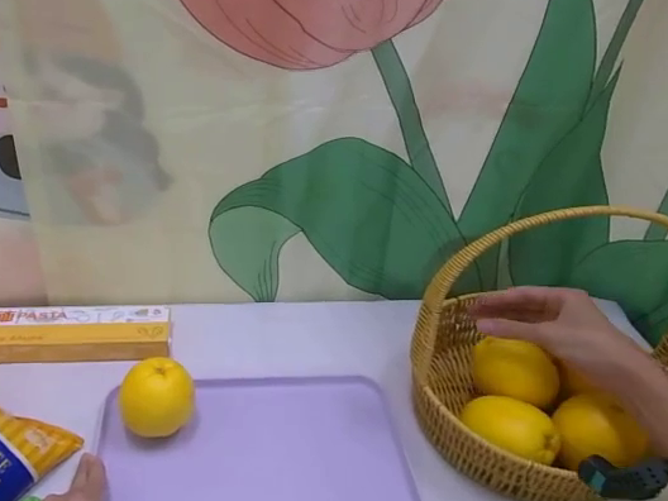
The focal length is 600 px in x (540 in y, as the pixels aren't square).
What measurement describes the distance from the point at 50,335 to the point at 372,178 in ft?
1.38

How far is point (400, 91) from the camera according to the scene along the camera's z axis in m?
0.64

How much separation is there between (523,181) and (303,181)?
25.9 cm

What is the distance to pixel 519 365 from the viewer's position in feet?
2.07

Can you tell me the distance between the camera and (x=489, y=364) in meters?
0.64

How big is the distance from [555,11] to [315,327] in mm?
466

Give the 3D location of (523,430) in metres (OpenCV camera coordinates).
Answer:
(0.164, 0.176, 0.573)

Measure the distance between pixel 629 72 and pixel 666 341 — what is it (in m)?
0.33

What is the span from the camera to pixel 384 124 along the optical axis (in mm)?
665

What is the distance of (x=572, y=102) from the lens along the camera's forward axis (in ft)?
2.20

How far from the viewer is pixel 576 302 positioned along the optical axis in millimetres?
594

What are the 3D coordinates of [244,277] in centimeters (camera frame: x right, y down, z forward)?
(-11.7, 3.9, 76.5)

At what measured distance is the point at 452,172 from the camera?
0.73m

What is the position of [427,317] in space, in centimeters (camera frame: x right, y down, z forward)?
(8.3, 6.7, 56.7)

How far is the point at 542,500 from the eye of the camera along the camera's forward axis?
59.2cm

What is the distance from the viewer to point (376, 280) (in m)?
0.83
